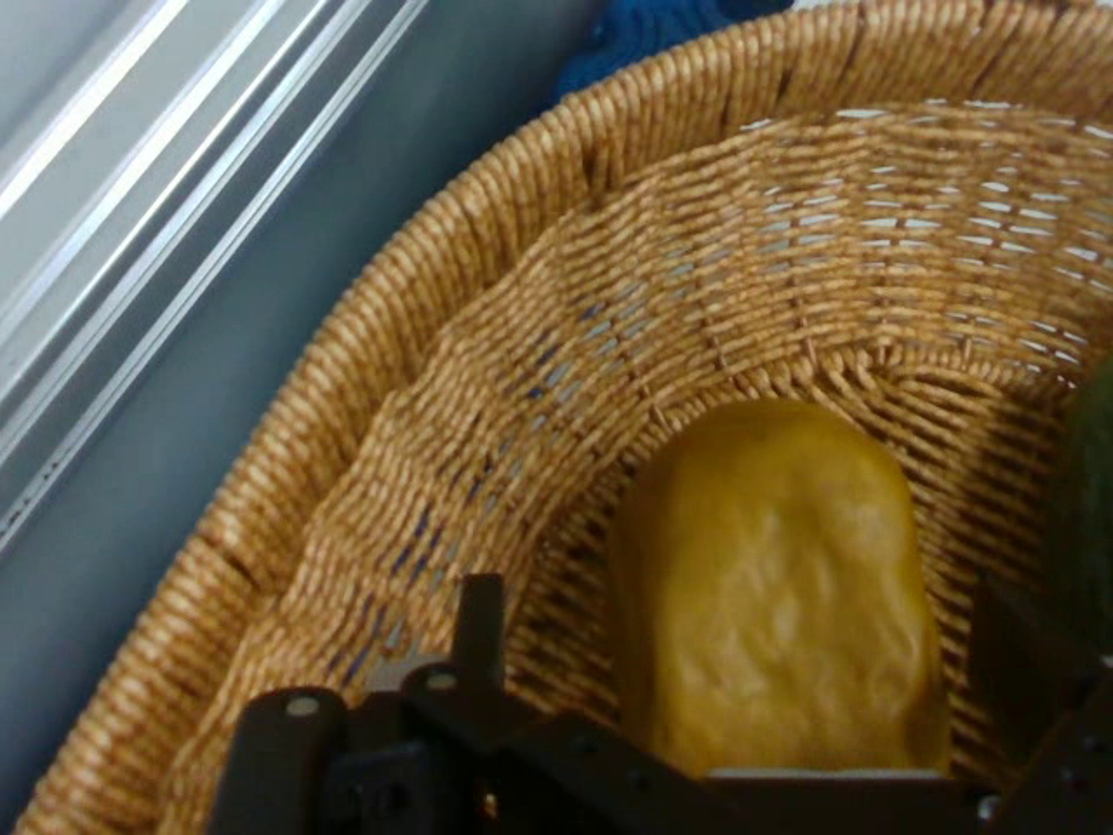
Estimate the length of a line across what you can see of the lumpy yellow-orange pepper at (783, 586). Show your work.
Real span ≈ 5.5 cm
Endpoints: (609, 591), (926, 582)
Span in the image = √((926 - 609)² + (591 - 582)²) = 317 px
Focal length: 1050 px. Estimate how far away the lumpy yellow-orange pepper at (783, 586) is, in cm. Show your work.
Depth = focal length × real span / span in the image = 1050 × 5.5 / 317 = 18.2 cm
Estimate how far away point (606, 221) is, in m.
0.207
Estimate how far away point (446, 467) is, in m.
0.211
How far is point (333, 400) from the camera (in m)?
0.173
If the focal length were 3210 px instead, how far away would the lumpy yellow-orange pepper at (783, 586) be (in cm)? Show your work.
Depth = focal length × real span / span in the image = 3210 × 5.5 / 317 = 55.7 cm
